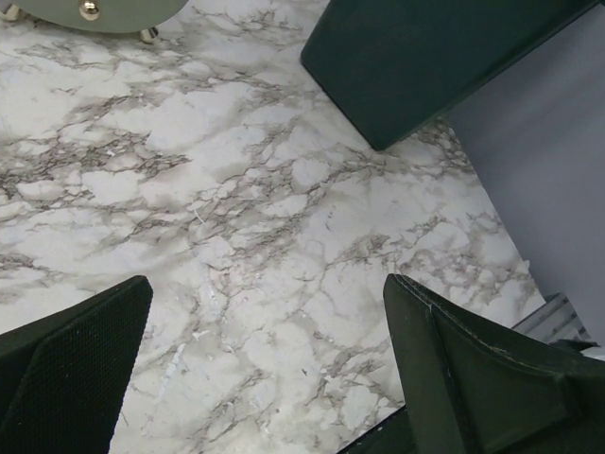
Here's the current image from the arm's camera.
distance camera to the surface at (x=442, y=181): 29.2 in
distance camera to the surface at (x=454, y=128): 33.9 in
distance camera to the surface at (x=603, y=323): 29.2 in
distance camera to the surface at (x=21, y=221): 14.9 in
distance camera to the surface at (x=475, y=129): 32.8 in
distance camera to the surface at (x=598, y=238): 28.2 in
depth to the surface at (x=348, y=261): 22.1 in
